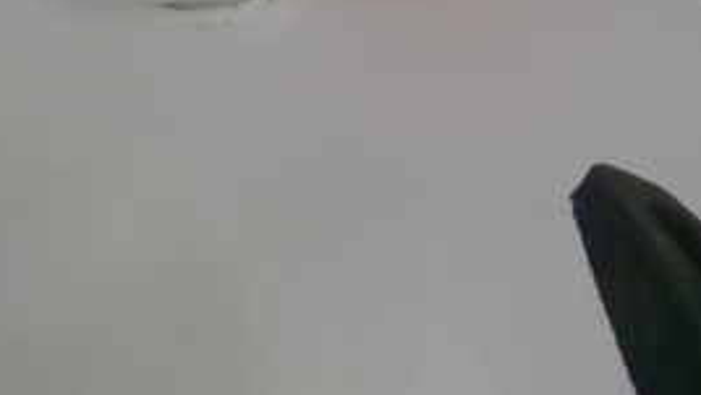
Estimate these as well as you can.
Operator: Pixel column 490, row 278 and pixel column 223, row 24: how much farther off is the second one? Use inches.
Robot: ~4.2 inches
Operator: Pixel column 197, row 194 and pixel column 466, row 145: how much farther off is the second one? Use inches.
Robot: ~2.0 inches
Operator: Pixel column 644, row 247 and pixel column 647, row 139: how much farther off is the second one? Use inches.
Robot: ~11.4 inches
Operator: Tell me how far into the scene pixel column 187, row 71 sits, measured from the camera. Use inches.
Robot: ~15.3 inches
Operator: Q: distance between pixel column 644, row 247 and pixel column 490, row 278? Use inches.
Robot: ~8.2 inches
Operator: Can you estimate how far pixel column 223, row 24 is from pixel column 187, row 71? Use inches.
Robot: ~1.8 inches
